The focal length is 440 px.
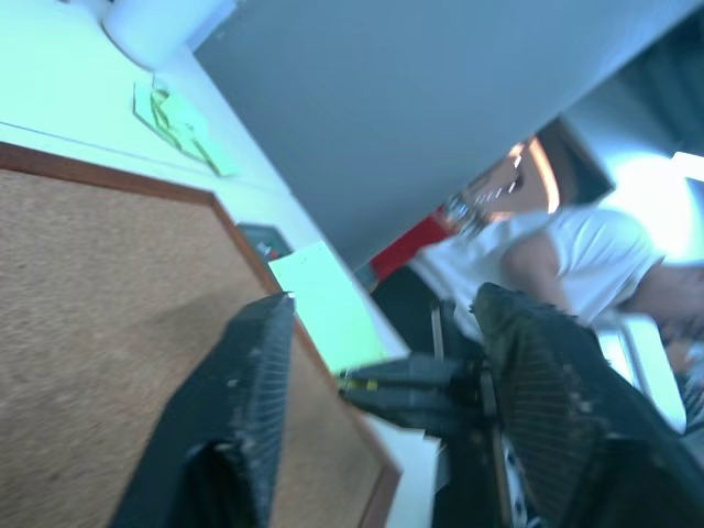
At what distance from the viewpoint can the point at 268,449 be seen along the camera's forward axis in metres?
0.07

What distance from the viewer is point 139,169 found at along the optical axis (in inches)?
13.72

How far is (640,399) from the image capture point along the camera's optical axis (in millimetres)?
65

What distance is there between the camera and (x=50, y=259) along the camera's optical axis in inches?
7.89

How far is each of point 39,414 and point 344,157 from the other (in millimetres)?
770

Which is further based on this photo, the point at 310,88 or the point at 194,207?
the point at 310,88

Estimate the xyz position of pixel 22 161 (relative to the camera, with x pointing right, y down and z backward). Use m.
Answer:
(-0.171, -0.056, -0.223)

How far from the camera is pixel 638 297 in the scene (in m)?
0.92

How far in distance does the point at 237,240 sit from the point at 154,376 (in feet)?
0.62

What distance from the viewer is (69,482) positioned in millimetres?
147

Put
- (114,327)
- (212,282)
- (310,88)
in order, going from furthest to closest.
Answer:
(310,88) > (212,282) > (114,327)

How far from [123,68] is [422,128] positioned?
0.55m

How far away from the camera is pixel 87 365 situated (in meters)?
0.18

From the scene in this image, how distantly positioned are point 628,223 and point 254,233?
0.83 meters

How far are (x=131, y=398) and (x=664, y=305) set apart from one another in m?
1.04

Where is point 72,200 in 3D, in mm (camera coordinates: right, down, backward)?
(-154, -37, -237)

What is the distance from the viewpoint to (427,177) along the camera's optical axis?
34.91 inches

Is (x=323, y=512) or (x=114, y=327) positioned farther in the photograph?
(x=323, y=512)

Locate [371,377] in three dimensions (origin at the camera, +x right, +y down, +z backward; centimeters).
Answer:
(0.8, 4.3, -16.7)

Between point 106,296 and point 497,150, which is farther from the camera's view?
point 497,150

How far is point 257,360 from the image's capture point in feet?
0.23

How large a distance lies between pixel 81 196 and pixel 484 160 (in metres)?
0.79

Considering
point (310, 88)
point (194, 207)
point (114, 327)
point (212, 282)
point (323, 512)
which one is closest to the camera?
point (114, 327)
